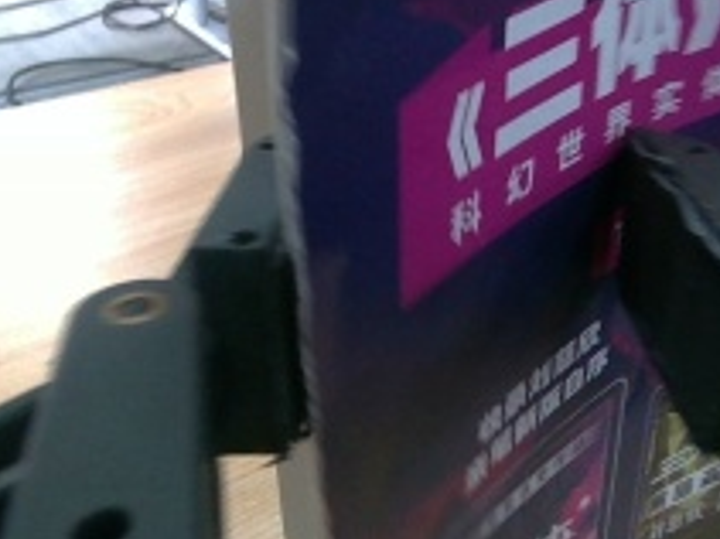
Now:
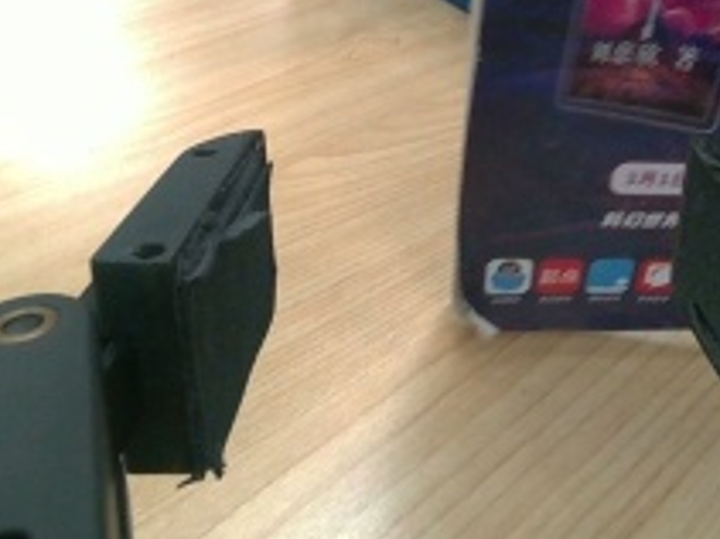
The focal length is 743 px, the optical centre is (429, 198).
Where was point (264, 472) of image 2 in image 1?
out of view
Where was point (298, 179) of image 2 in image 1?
hidden
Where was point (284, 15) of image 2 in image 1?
hidden
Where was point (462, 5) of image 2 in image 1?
hidden
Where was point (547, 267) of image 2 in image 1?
hidden
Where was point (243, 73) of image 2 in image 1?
hidden
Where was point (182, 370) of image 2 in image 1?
on the gripper
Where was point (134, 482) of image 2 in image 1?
out of view
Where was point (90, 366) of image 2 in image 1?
on the gripper
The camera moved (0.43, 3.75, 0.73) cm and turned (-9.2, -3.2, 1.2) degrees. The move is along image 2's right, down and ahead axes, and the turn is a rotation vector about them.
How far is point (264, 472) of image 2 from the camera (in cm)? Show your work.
Match in image 1: out of view, so can't triangulate
Depth ≈ 20.1 cm
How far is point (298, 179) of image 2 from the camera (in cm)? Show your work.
Match in image 1: hidden, so can't triangulate
Depth ≈ 28.9 cm
